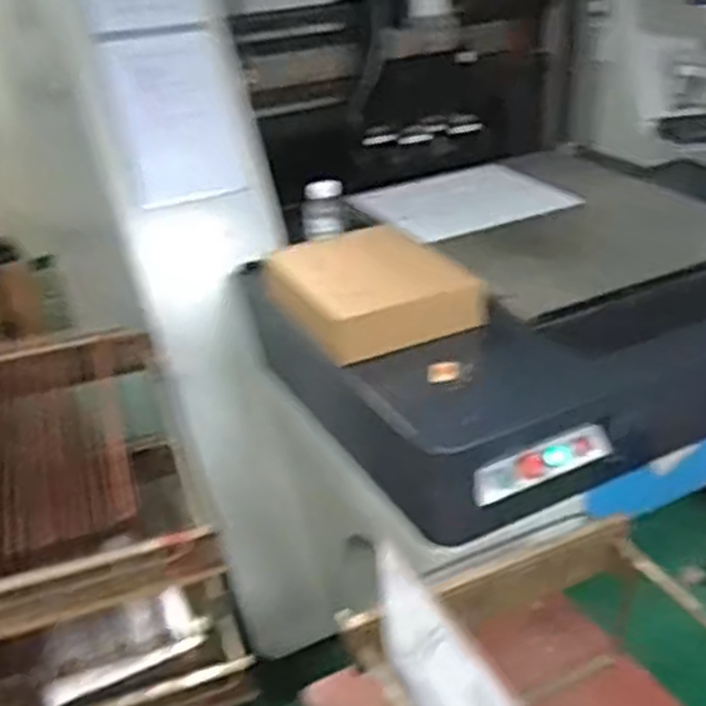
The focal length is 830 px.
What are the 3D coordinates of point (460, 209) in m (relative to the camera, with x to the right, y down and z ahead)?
(0.273, -0.355, 2.122)

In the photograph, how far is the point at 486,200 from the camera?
2.125m

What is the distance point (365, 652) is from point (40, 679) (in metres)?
0.515

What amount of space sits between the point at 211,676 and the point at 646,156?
1.542m

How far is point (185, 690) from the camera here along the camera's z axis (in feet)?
3.914

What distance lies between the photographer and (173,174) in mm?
1630

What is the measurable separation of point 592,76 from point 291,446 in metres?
1.255

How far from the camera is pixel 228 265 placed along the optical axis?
5.704 feet

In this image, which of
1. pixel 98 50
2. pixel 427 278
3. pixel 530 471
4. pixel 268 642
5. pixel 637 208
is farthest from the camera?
pixel 637 208

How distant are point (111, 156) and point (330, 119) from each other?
2.306 ft

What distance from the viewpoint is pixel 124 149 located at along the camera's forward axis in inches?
62.06

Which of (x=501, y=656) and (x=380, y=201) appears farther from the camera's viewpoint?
(x=380, y=201)

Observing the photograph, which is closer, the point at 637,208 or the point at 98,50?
the point at 98,50

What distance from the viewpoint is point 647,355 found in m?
1.336

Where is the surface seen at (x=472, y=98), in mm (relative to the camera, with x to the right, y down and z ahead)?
(330, -684, 2326)

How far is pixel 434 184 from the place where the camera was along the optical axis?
85.38 inches

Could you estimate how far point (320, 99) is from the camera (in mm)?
2086

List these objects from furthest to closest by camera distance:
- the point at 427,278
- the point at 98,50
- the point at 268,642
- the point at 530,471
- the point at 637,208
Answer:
the point at 637,208
the point at 268,642
the point at 98,50
the point at 427,278
the point at 530,471

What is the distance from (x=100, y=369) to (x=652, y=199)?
4.446 feet

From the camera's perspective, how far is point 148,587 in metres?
1.132

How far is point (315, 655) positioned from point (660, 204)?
4.362 ft

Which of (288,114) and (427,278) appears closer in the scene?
(427,278)

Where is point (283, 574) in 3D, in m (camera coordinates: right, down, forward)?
(-0.151, 0.483, 1.773)
